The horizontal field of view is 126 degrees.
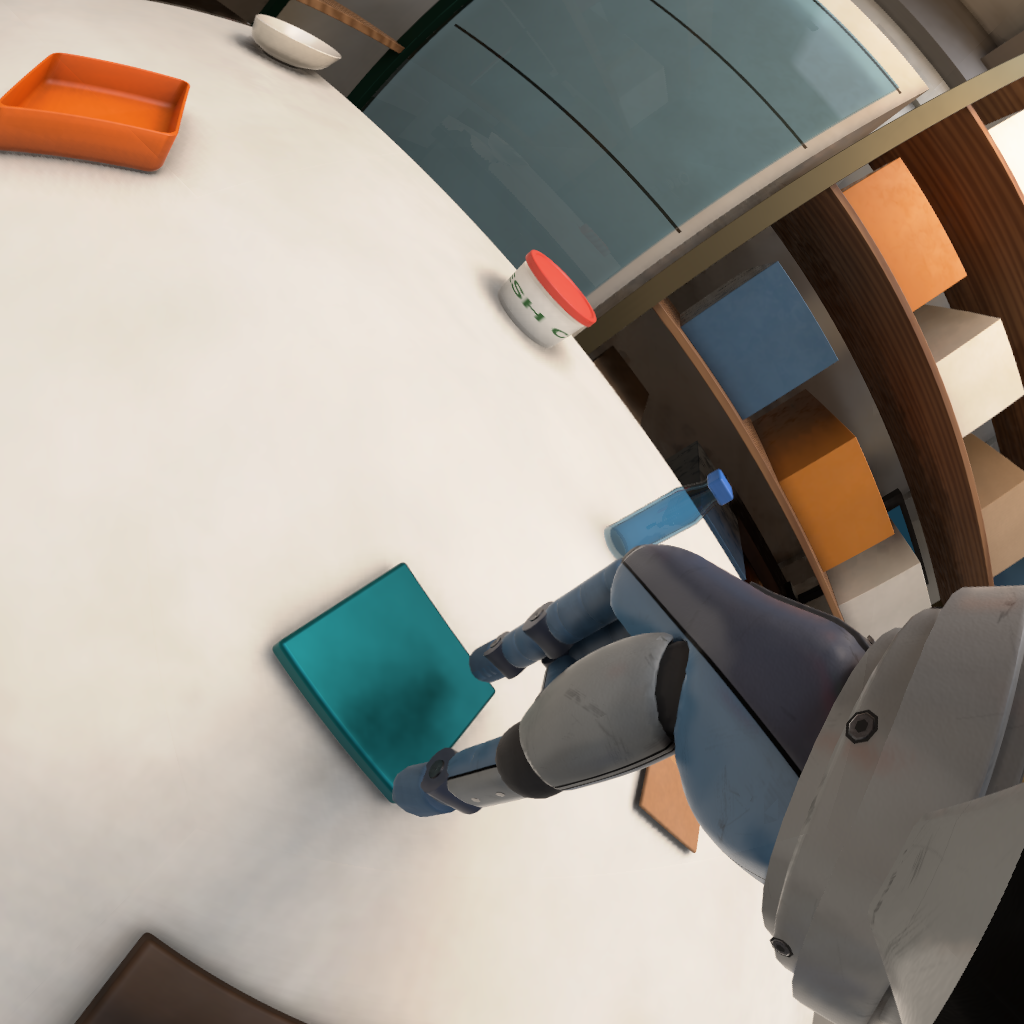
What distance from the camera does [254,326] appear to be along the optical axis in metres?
0.196

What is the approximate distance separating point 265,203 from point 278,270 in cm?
8.2

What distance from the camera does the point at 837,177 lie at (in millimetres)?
601

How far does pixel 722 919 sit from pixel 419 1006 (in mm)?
272

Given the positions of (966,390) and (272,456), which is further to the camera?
(966,390)

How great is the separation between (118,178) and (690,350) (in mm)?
995

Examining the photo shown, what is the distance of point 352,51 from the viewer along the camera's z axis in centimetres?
125.7

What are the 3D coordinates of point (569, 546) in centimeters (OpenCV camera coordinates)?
(3.9, 2.4, 31.7)

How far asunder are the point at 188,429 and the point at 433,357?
0.615 ft

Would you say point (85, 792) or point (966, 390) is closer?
point (85, 792)

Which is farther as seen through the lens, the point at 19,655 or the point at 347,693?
the point at 347,693

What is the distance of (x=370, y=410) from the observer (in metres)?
0.234

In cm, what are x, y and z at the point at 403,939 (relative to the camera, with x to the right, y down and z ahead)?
(-3.8, 14.8, 11.0)

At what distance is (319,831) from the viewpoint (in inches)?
4.59

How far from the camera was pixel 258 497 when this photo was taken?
0.162 m

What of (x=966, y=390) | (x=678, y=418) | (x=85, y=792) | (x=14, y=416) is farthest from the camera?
(x=678, y=418)

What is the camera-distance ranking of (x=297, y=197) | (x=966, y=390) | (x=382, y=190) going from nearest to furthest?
(x=297, y=197) < (x=382, y=190) < (x=966, y=390)

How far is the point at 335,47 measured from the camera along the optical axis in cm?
117.8

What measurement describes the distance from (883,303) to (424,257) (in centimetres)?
106.4

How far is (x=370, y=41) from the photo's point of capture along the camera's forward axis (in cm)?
125.2

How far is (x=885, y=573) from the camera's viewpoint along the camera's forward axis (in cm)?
105.4

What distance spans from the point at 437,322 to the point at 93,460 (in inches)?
10.62

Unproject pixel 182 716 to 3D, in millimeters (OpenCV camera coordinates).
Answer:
(-98, 61, 105)
